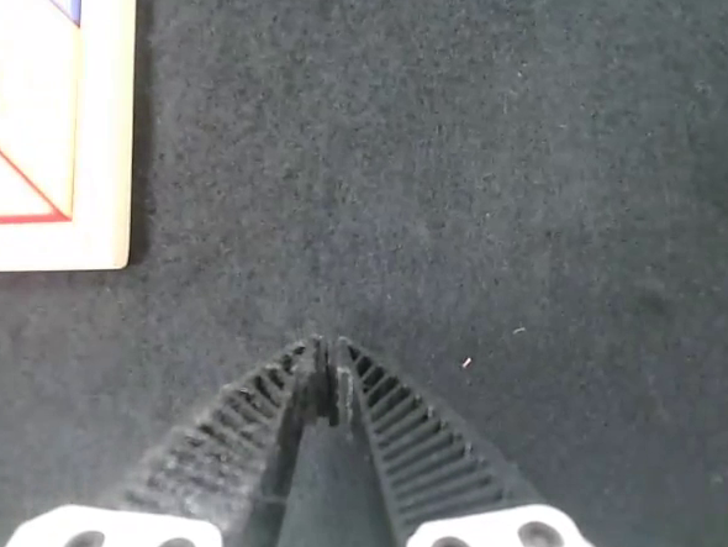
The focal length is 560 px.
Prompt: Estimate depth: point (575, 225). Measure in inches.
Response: About 5.4 inches

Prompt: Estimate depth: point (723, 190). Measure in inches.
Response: About 5.4 inches

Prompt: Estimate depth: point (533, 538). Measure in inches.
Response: About 3.0 inches

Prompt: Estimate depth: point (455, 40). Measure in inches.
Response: About 5.6 inches

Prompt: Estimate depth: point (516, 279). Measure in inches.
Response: About 5.4 inches

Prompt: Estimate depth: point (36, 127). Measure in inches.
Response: About 5.6 inches

